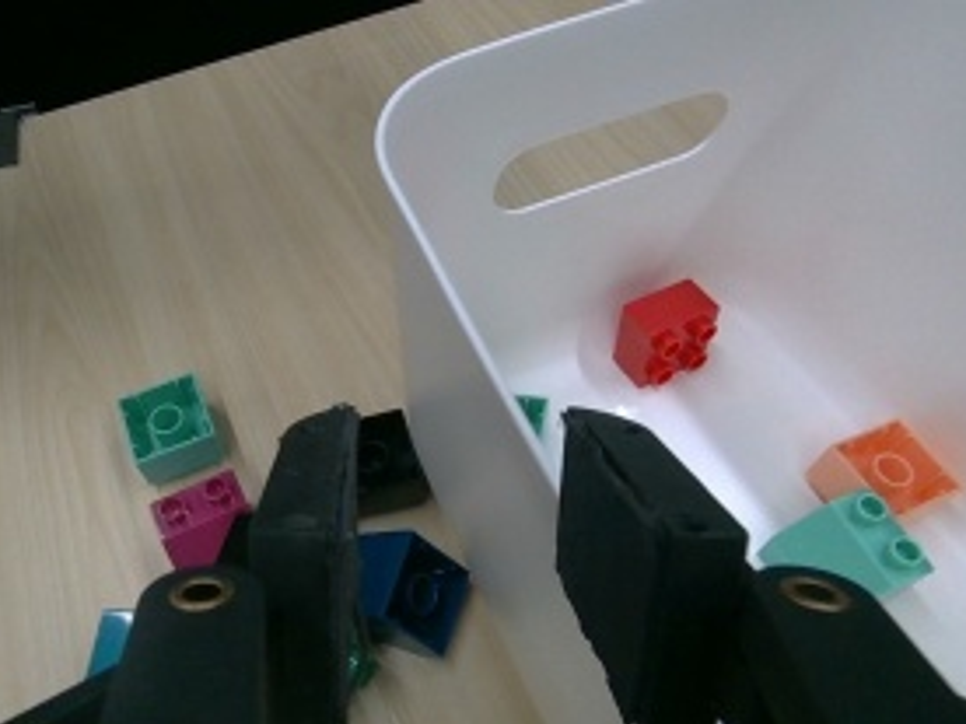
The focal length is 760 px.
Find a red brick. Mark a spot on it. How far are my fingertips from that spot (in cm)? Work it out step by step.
Where the fingertips would meet: pixel (454, 463), depth ≈ 11.2 cm
Red brick: pixel (666, 327), depth ≈ 28.5 cm
Forward = object depth − fingertip depth = 28.5 − 11.2 = 17.3 cm
Right of the fingertips ≈ 9.3 cm
Down from the fingertips ≈ -4.1 cm
Straight-line distance = √(forward² + right² + down²) = √(17.3² + 9.3² + (-4.1)²) = 20.1 cm
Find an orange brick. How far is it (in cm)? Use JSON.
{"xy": [880, 466], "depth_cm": 26.3}
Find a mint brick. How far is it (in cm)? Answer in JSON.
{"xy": [859, 536], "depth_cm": 23.8}
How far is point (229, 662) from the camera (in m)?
0.060
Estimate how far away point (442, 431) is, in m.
0.216
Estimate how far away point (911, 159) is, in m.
0.236
